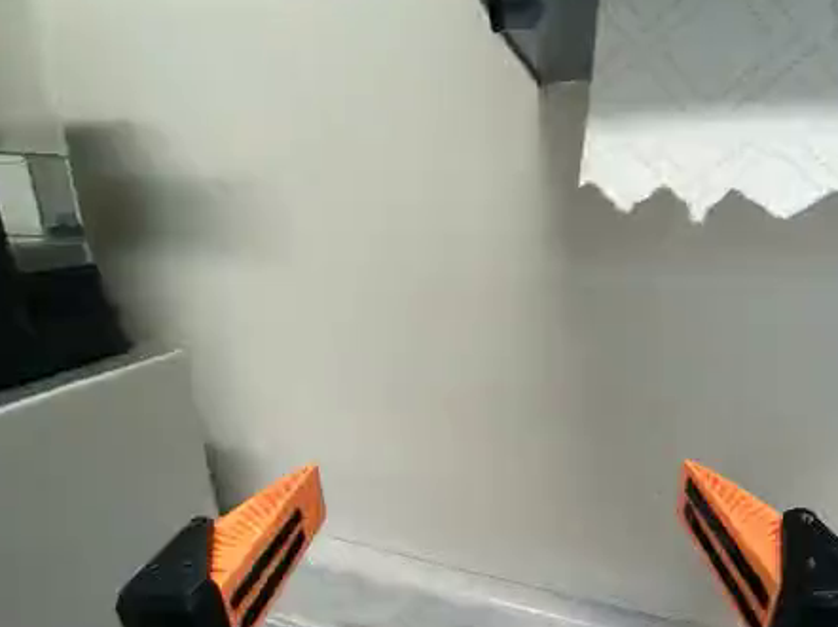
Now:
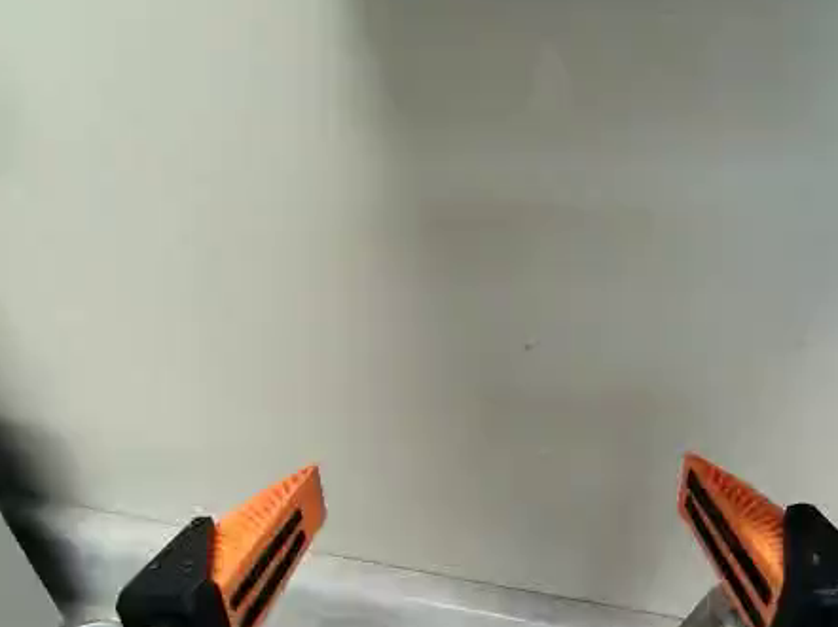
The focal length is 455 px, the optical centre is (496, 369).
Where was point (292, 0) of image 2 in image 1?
[501, 169]
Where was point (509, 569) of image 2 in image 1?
[615, 588]
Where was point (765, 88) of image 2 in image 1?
[833, 231]
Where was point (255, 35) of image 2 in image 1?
[471, 188]
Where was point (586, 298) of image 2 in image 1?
[696, 368]
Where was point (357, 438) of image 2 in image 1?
[499, 470]
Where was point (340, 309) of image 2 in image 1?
[502, 371]
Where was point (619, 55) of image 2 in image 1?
[728, 209]
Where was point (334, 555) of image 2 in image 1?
[463, 571]
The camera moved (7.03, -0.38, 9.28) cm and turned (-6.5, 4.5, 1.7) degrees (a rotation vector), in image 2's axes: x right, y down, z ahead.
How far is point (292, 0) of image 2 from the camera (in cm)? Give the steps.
Match in image 1: (501, 169)
Lens distortion: small
Corrected for the turn = (501, 169) rotated by (6.5, -4.5, -1.7) degrees = (457, 104)
Disparity in x = 457 − 292 = 165 px
Pixels from centre = 457 − 496 = -39 px
Depth = (focal length × move right − pixels from centre × move ahead) / disparity = (455 × 7.03 − (-39) × 9.28) / 165 = (3198.65 − (-361.92)) / 165 = 3560.57 / 165 = 21.6 cm
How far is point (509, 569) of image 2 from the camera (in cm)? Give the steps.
Match in image 1: (615, 588)
Lens distortion: small
Corrected for the turn = (615, 588) rotated by (6.5, -4.5, -1.7) degrees = (578, 522)
Disparity in x = 578 − 509 = 69 px
Pixels from centre = 578 − 496 = 82 px
Depth = (focal length × move right − pixels from centre × move ahead) / disparity = (455 × 7.03 − 82 × 9.28) / 69 = (3198.65 − 760.96) / 69 = 2437.69 / 69 = 35.3 cm
